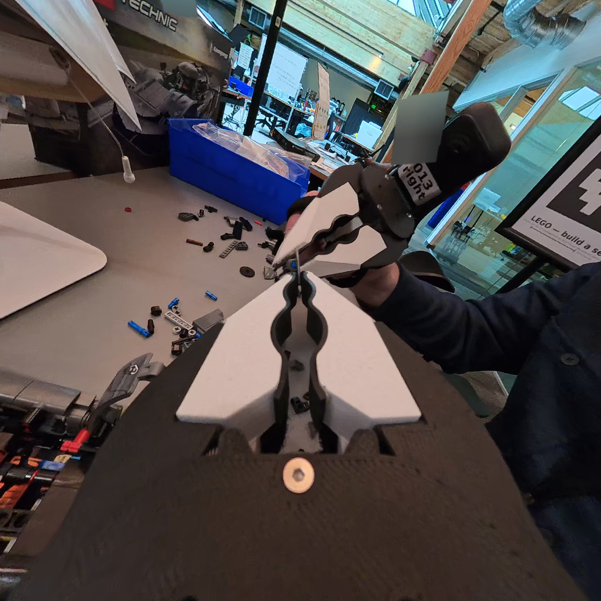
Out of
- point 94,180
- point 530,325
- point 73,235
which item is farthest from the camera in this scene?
point 94,180

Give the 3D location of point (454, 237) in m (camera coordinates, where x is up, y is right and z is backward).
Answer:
(1.030, 2.534, -4.136)

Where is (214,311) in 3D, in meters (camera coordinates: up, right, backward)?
(-0.013, -0.101, -0.296)

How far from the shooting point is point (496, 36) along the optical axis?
4.327m

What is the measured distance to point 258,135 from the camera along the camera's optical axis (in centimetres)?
419.4

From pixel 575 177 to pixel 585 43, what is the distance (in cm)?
424.5

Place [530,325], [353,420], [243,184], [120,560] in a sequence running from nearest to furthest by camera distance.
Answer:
1. [120,560]
2. [353,420]
3. [530,325]
4. [243,184]

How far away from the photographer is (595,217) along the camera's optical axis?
538mm

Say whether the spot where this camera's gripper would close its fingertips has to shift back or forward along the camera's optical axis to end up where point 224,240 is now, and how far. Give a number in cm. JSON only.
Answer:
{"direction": "forward", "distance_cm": 28.4}

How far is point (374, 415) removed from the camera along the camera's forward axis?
64 mm

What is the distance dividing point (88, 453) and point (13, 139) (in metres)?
0.544

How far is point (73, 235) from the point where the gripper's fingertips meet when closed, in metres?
0.319

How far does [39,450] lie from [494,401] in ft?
6.495

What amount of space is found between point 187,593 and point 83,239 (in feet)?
1.253

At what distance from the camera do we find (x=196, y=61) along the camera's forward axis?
0.499 metres

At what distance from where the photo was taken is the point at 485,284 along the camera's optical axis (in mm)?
3798

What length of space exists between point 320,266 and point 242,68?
5.886 metres

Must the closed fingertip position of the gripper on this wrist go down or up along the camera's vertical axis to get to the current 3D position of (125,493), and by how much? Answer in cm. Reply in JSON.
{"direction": "down", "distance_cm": 5.4}

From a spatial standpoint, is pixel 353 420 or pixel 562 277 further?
pixel 562 277

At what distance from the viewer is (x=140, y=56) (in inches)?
15.34

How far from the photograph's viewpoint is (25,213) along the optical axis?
292 mm

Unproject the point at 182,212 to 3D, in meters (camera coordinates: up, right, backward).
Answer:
(0.150, -0.202, -0.430)

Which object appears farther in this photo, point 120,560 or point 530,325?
point 530,325

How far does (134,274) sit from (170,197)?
23.6cm

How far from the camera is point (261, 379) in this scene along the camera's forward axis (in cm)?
7.3

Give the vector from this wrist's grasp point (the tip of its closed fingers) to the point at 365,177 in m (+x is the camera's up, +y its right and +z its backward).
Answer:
(0.090, 0.055, -0.063)

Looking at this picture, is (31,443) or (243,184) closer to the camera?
(31,443)
